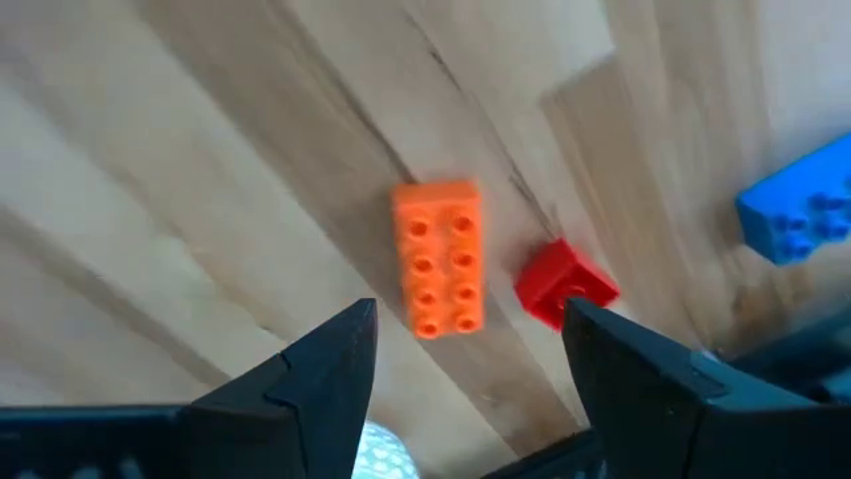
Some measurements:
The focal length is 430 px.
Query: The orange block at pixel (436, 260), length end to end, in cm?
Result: 6.5 centimeters
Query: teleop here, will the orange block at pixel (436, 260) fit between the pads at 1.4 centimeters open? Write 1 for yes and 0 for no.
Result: 0
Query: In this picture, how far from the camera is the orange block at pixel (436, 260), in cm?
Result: 16.7 centimeters
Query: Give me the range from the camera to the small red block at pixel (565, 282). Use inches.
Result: 7.2 inches
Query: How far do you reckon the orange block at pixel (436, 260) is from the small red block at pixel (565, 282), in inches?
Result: 2.3 inches
